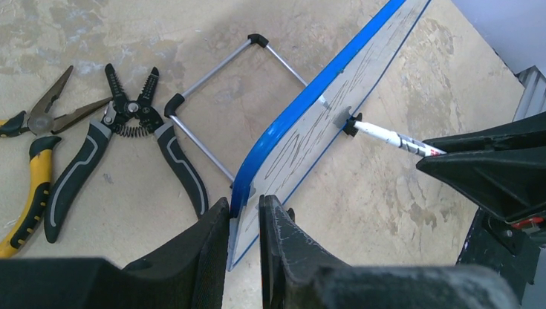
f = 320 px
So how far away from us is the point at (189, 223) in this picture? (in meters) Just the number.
0.294
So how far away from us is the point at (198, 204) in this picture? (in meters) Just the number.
0.293
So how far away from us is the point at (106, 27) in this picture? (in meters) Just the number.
0.308
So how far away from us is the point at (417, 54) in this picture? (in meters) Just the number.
0.502
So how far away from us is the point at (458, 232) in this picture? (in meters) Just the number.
0.437
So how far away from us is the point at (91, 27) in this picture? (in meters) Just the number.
0.303
